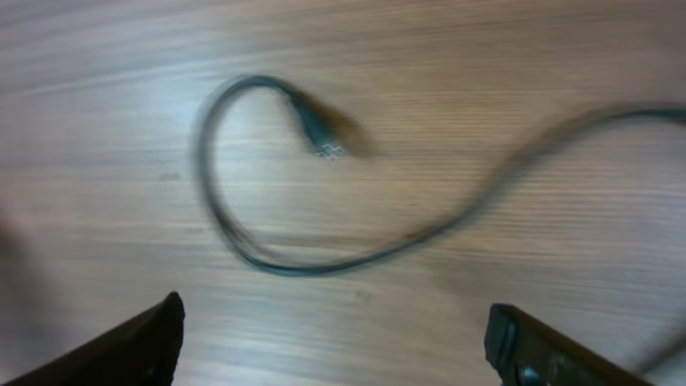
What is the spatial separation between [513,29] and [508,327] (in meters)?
0.14

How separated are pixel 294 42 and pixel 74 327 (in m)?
0.26

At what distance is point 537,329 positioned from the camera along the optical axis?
0.08 meters

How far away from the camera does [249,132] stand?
202 mm

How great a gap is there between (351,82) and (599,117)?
119mm

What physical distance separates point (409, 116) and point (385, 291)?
0.10 m

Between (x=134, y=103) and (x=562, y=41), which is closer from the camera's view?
(x=562, y=41)

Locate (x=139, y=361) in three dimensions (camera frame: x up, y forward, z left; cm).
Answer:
(-3.7, 7.5, 4.3)

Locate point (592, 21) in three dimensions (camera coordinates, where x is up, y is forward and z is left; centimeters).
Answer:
(7.7, 15.5, -11.4)

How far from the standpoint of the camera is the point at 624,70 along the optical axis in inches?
6.05

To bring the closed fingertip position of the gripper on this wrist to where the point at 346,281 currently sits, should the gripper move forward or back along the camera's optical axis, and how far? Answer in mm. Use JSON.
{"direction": "forward", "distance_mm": 101}

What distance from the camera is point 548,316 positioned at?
17.1cm

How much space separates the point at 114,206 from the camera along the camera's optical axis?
23.2 cm

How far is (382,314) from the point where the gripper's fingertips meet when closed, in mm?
106

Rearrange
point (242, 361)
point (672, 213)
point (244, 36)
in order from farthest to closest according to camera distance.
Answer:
point (242, 361) > point (244, 36) > point (672, 213)

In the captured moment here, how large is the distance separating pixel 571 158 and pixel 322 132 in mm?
123

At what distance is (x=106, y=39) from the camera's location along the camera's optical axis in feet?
0.72

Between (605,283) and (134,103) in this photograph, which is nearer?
(605,283)

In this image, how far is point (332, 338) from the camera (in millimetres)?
202

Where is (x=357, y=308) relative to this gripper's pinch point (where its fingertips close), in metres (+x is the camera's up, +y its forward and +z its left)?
(-0.031, 0.101, -0.010)

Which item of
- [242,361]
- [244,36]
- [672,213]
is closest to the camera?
[672,213]

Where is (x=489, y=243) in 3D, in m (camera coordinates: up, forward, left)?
(-0.026, 0.175, -0.076)

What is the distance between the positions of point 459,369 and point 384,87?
0.15 metres

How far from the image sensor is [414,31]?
0.17 m

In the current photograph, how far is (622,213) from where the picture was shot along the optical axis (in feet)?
0.52

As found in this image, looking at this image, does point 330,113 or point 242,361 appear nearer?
point 330,113

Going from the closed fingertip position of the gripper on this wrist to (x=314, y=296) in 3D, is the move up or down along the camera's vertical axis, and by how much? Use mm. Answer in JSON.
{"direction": "down", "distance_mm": 26}
